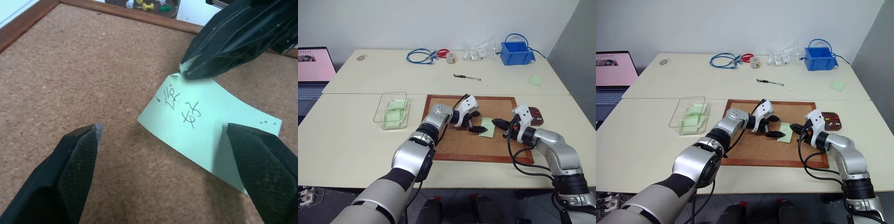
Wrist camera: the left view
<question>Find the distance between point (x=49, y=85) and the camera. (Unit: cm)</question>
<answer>~12.5 cm</answer>
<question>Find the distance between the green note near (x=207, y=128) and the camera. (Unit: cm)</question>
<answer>~11.0 cm</answer>
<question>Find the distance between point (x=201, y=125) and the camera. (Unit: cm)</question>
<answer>~11.0 cm</answer>
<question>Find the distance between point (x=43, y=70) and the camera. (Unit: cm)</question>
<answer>~13.3 cm</answer>
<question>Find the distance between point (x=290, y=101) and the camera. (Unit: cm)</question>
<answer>~14.8 cm</answer>
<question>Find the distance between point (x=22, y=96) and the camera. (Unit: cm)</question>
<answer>~11.7 cm</answer>
